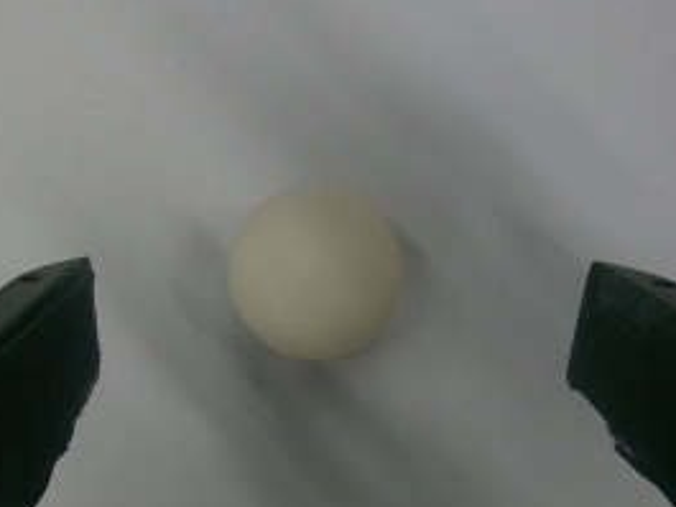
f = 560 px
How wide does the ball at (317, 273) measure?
approx. 4.0 centimetres
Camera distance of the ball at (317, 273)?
approx. 11.7 centimetres
